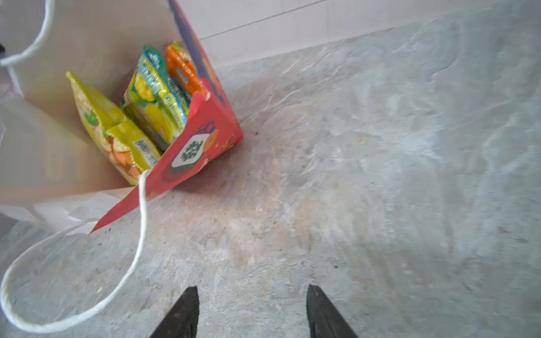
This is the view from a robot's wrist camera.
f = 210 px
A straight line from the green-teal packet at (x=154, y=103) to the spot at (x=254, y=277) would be 23 centimetres long.
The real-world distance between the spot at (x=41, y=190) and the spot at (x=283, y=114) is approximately 35 centimetres.
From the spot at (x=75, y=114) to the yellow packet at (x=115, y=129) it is 6 centimetres.
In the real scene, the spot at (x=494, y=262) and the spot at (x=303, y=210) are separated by 18 centimetres, point to point.
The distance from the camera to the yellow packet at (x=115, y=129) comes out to 22 centimetres.
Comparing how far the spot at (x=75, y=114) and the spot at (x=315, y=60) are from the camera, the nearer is the spot at (x=75, y=114).
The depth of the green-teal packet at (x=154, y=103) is 25 centimetres.
